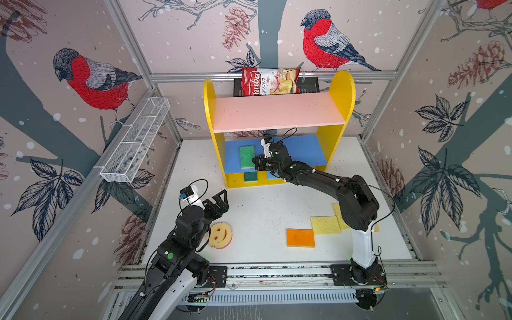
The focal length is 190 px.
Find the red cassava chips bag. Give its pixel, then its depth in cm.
(256, 82), 88.3 cm
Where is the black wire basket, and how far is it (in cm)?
(307, 84), 95.0 cm
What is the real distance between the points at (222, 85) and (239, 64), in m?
0.14
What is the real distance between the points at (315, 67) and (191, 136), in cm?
84.6
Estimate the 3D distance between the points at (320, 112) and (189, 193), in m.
0.56
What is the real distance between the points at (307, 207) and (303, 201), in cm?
3.3
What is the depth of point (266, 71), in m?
0.87
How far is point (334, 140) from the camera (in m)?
0.80
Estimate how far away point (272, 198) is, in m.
0.97
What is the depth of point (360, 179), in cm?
54.8
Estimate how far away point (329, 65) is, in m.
0.94
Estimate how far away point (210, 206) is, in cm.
62.6
